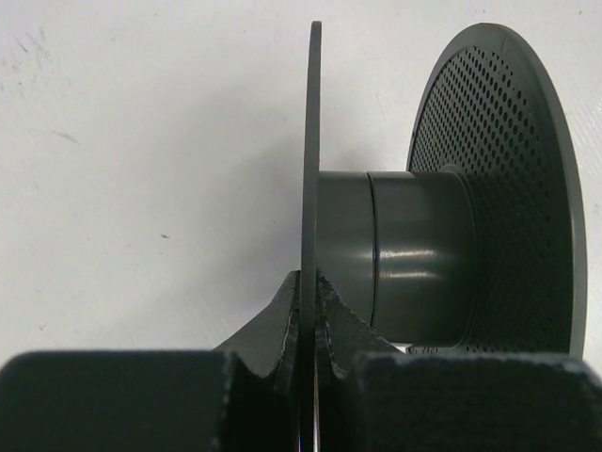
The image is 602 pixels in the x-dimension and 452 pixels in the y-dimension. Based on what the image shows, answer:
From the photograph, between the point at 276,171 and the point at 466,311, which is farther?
the point at 276,171

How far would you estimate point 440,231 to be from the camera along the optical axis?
0.508 feet

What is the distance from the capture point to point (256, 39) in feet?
1.117

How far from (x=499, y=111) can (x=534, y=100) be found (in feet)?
0.065

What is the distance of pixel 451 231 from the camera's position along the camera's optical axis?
15.5 centimetres

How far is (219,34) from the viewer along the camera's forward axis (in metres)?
0.343

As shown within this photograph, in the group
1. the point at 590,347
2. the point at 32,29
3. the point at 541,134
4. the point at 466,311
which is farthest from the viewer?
the point at 32,29

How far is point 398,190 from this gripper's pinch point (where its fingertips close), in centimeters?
5.1

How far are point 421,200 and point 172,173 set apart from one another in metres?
0.235

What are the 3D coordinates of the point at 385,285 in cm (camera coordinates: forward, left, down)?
(15.2, -3.2, 2.2)

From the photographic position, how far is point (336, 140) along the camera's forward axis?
1.083ft

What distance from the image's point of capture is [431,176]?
0.554ft

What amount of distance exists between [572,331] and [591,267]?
0.860 feet

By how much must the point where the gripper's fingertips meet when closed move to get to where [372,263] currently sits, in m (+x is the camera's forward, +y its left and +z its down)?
(0.004, -0.023, -0.006)

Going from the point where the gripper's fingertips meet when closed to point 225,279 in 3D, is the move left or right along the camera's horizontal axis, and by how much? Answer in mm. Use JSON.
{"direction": "left", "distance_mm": 65}

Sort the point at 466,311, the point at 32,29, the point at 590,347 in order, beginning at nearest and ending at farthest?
the point at 466,311 → the point at 590,347 → the point at 32,29

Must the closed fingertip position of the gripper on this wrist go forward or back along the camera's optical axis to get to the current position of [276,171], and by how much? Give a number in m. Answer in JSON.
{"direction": "forward", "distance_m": 0.182}

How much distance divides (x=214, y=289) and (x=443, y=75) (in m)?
0.230

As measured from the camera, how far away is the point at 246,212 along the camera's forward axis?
0.331 m

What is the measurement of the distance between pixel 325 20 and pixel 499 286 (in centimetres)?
28.2

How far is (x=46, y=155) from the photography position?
0.345 meters

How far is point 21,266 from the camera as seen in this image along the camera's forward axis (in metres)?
0.339

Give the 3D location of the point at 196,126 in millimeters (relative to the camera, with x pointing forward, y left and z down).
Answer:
(338, 86, -81)

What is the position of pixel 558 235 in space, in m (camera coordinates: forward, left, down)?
(0.107, -0.070, 0.003)

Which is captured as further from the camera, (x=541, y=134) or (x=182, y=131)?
(x=182, y=131)

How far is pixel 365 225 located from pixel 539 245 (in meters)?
0.061

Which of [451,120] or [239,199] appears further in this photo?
[239,199]
